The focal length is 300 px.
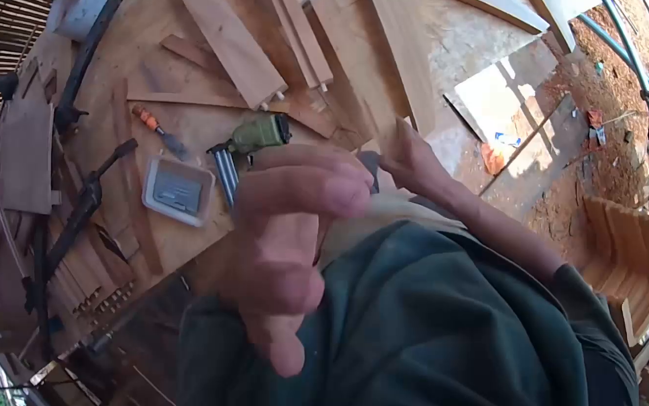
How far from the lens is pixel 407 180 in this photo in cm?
45.0

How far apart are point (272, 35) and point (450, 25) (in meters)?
0.37

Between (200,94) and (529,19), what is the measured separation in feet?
2.47

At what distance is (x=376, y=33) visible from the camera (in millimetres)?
523

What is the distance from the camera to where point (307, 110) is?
0.55 metres

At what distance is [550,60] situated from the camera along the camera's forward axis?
1.23 meters

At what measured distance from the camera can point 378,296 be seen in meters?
0.25

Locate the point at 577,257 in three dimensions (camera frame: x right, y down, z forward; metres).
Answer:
(1.563, 0.372, 1.369)

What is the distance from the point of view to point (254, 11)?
52.6cm

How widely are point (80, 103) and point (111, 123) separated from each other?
152mm

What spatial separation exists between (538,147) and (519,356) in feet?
5.25

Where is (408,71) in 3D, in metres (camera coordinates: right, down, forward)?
(0.156, -0.246, 0.511)

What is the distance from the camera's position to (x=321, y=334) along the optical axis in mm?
230

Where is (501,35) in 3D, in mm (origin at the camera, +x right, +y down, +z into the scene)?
(391, -371, 510)

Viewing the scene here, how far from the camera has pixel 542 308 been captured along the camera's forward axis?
0.19 m

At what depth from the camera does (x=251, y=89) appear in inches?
20.01
